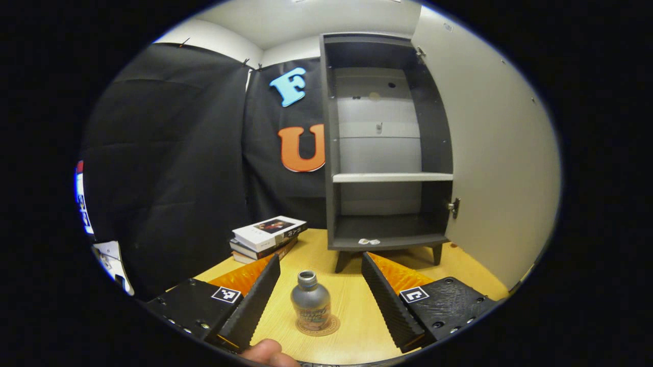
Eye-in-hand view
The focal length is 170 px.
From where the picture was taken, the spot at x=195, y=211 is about 65.1 cm away.
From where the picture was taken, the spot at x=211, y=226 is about 71.7 cm away.
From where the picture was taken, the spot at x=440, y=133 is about 39.5 cm away.
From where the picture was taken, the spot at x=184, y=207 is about 60.1 cm away.
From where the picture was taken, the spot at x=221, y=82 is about 65.6 cm away.
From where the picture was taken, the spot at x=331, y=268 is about 46.2 cm away.
